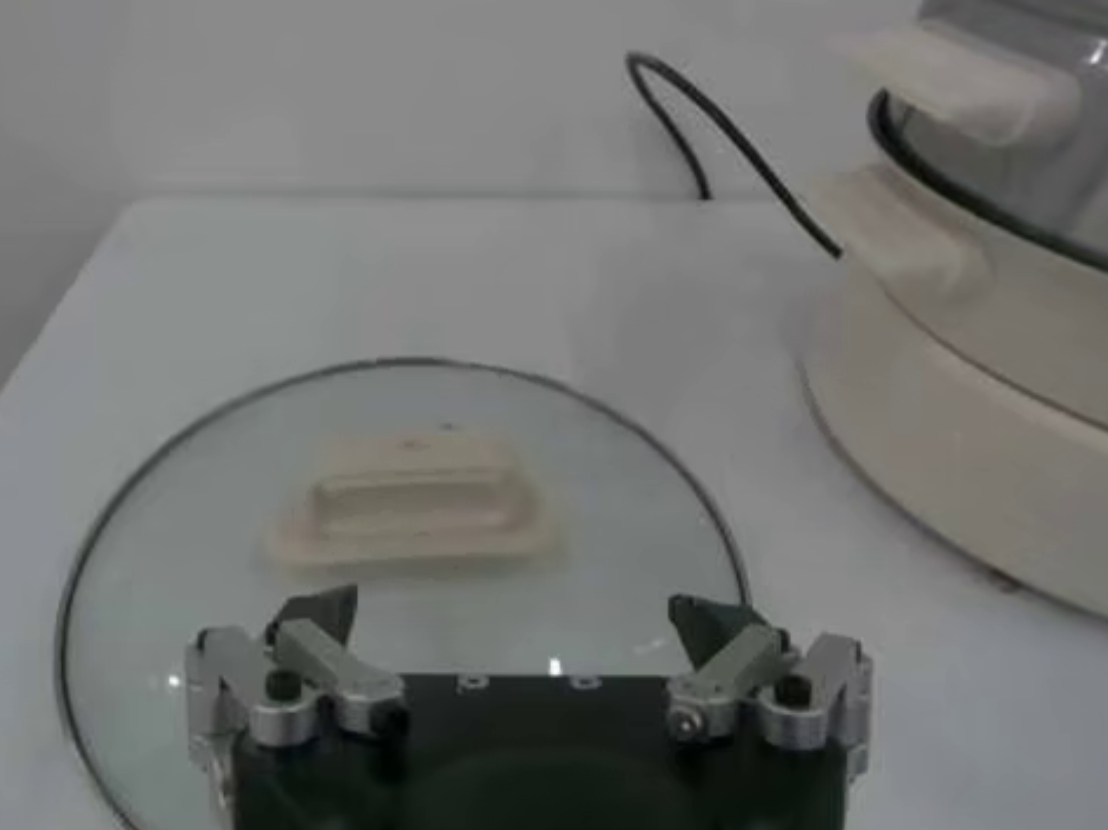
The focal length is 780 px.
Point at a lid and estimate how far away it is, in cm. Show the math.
Pixel: (551, 610)
Endpoints: (59, 684), (672, 456)
Size in pixels = √((672 - 59)² + (684 - 456)²) = 654 px
Physical size ≈ 29.1 cm
Distance from the camera = focal length × physical size / size in pixels = 780 × 29.1 / 654 = 34.7 cm
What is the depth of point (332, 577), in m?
0.328
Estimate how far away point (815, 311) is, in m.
0.514
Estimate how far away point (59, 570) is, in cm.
33.5
